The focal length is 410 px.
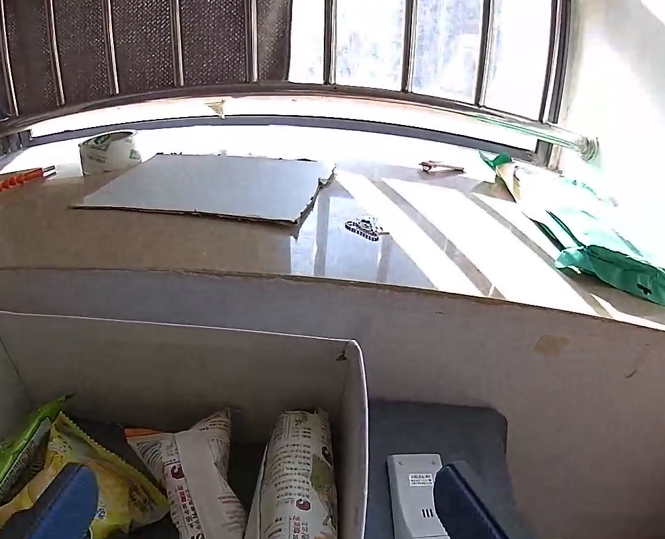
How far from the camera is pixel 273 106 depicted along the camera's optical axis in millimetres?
771

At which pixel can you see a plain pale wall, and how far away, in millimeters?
[502,356], 335 millimeters

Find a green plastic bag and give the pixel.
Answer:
(614, 254)

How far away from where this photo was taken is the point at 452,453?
31.6cm

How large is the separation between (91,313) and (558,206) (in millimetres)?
536

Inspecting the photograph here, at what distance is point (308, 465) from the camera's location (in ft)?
0.68

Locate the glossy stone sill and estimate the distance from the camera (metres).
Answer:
(138, 250), 0.327 metres

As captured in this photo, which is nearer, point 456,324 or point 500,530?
point 500,530

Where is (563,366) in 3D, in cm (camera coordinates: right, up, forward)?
(22.5, -7.9, 33.9)

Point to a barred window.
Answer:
(336,6)

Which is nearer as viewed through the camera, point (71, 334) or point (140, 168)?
point (71, 334)

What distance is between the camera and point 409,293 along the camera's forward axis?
1.010 ft

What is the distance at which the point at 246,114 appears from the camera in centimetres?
73.2

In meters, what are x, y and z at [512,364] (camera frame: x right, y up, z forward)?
(0.166, -0.077, 0.338)

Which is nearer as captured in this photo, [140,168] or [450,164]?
[140,168]

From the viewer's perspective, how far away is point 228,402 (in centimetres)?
26.6

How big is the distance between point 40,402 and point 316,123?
0.70m

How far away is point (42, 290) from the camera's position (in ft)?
1.00

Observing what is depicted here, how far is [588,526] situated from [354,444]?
66.7 centimetres

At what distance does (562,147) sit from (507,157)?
27.3 cm

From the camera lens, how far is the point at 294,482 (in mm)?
195
